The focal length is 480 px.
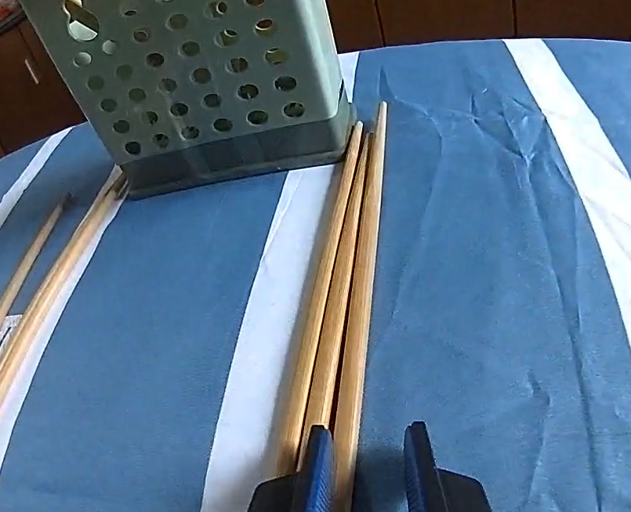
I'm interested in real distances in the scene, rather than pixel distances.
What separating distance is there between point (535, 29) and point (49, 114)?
164.3 cm

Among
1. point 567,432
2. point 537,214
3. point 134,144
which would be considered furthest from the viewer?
point 134,144

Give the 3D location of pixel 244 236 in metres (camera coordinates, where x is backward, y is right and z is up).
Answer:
(-0.211, -0.031, 0.009)

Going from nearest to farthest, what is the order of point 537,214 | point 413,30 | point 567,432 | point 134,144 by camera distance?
point 567,432, point 537,214, point 134,144, point 413,30

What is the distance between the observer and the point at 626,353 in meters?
0.125

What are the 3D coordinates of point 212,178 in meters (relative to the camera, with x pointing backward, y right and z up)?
(-0.249, -0.054, 0.042)

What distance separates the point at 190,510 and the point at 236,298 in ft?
0.272

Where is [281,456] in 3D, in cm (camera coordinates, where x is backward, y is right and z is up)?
(-13.2, -1.1, -5.7)

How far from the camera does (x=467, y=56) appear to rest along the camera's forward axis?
0.293m

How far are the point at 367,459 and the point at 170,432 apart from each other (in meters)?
0.068

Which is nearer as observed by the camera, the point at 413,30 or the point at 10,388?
the point at 10,388

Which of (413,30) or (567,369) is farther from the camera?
(413,30)

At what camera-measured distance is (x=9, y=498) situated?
0.146m

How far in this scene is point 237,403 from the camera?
15.2 centimetres

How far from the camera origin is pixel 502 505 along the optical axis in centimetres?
10.6

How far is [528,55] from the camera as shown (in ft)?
0.916

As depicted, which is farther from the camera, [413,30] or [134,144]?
[413,30]

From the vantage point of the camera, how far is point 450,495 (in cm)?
8.1

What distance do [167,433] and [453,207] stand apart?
0.138 m

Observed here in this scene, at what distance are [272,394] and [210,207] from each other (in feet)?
0.380

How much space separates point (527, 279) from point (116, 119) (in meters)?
0.207

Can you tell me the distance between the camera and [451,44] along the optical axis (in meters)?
0.311

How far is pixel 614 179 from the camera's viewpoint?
0.592 ft
